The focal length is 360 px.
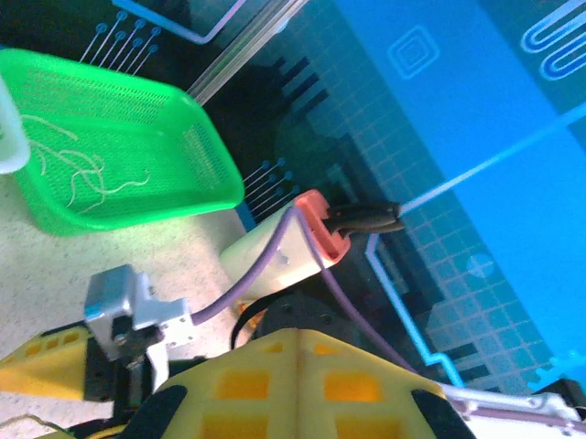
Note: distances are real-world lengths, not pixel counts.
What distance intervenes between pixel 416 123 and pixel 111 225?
0.541 metres

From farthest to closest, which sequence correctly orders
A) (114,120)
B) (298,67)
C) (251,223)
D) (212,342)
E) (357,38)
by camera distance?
1. (251,223)
2. (298,67)
3. (357,38)
4. (114,120)
5. (212,342)

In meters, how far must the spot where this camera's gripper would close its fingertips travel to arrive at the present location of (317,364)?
0.023

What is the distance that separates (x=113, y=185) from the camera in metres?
0.574

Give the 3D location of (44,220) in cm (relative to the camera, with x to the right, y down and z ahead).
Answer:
(-30.8, 0.2, 43.7)

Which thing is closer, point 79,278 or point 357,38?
point 79,278

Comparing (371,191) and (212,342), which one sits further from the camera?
(371,191)

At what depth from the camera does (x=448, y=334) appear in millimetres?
671

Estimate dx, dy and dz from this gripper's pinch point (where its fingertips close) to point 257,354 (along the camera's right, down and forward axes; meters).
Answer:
(-0.009, -0.005, -0.017)

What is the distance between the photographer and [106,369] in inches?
10.11

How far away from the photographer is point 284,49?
0.784m

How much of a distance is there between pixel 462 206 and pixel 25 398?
67.6 centimetres

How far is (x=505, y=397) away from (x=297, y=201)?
39.8 centimetres

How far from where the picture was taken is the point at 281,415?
56 millimetres

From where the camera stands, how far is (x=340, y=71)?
2.385ft

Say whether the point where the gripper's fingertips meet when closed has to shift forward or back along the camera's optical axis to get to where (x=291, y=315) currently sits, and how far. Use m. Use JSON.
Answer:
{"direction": "forward", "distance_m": 0.132}

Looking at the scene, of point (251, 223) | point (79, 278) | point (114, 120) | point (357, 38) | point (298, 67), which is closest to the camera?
point (79, 278)

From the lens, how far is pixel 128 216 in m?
0.455

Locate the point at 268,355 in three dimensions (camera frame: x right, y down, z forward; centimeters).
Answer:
(-0.5, 2.9, 7.6)

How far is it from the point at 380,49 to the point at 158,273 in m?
0.574

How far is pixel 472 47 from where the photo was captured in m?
0.603

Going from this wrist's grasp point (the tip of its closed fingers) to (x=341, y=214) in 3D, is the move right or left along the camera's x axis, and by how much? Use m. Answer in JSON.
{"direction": "right", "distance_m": 0.086}

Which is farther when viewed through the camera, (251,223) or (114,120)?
(251,223)

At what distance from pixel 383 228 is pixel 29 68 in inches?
22.33

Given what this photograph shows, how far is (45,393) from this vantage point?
24.9 cm

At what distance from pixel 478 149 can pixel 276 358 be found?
65.0 centimetres

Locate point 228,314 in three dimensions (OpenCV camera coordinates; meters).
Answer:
(-0.115, 0.170, 0.635)
